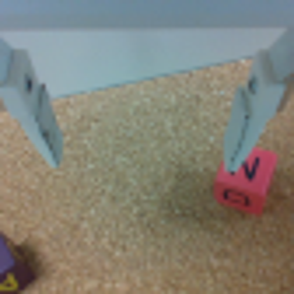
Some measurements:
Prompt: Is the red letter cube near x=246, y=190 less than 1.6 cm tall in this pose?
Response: No.

